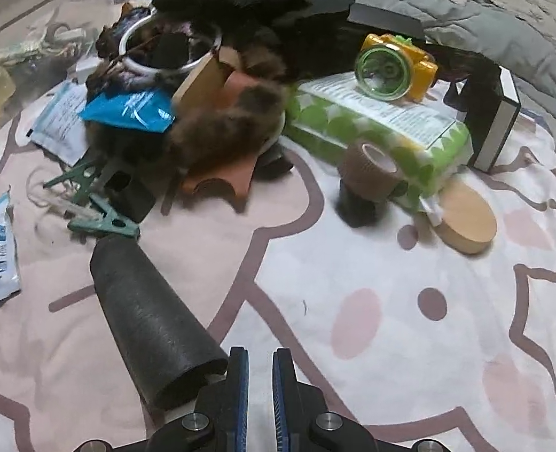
farther from lens, the spot at pixel (310, 210) or the spot at pixel (188, 282): The spot at pixel (310, 210)
d(the spot at pixel (282, 197), the spot at pixel (493, 347)): 19.2 cm
the spot at pixel (250, 276) z-depth: 20.0 cm
depth to the spot at pixel (349, 315): 19.3 cm
lens-to-spot at pixel (282, 197) distance: 24.7 cm
